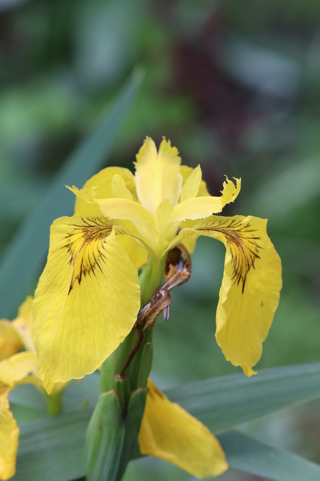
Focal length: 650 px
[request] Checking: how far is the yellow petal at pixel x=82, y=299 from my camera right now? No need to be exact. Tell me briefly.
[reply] Close to 21 centimetres.
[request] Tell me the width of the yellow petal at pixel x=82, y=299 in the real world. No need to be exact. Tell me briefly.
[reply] Just about 3 centimetres.
